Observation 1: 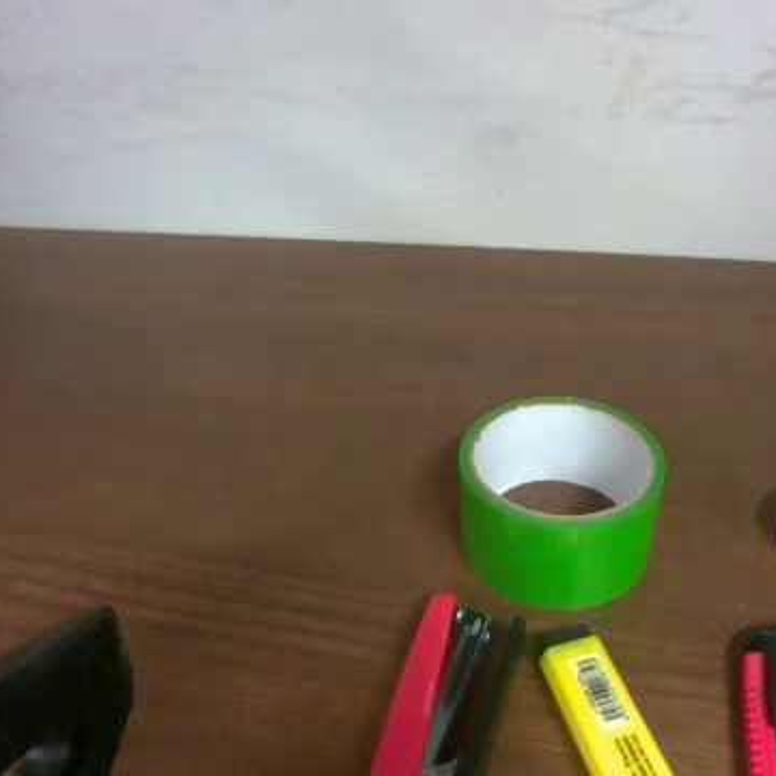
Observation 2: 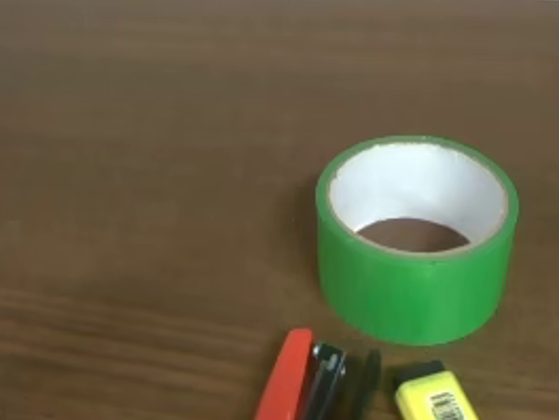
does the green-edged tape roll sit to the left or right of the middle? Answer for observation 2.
Right
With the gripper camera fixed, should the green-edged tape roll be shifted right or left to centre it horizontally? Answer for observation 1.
Left
